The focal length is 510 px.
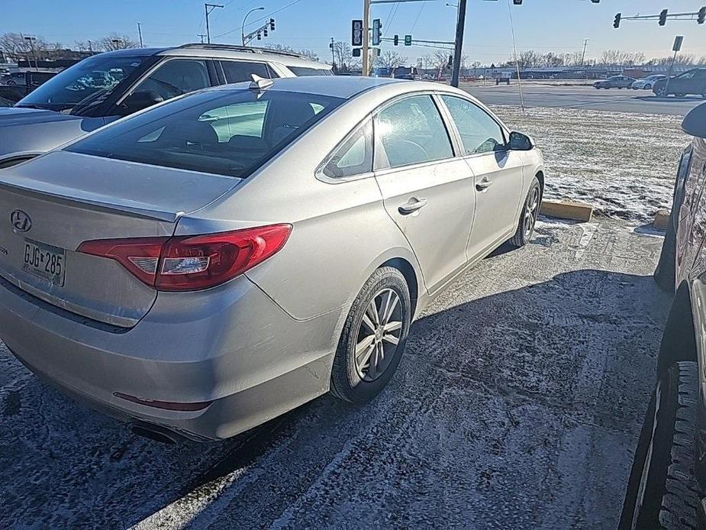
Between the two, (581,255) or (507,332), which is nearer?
(507,332)

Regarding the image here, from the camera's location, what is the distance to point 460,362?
3.12m

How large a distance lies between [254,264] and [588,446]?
185 centimetres

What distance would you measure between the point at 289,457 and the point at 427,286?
4.18 feet

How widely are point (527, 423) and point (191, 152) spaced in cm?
213

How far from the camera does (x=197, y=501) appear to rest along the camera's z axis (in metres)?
2.09

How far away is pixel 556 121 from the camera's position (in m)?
18.6

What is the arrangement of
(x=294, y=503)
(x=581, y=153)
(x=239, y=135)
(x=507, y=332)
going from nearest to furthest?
(x=294, y=503) < (x=239, y=135) < (x=507, y=332) < (x=581, y=153)

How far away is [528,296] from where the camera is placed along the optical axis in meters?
4.05

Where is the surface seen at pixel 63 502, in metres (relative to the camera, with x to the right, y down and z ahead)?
(-1.17, 0.96, 2.05)

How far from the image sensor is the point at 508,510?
2082 mm

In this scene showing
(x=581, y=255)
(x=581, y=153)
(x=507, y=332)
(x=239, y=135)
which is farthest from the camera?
(x=581, y=153)

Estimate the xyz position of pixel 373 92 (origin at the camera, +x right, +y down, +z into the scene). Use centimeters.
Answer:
(11, -95, 280)

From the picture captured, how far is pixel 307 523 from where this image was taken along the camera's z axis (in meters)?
2.01

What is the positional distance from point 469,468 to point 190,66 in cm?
561

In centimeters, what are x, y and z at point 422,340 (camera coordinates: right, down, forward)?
(46, 50, 337)

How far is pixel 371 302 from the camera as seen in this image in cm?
247

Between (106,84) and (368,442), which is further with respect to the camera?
(106,84)

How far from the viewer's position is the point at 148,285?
5.67 feet

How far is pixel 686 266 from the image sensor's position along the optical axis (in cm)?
233

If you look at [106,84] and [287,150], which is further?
[106,84]

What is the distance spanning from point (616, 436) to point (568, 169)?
788 cm

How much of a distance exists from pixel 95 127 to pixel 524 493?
16.7 ft
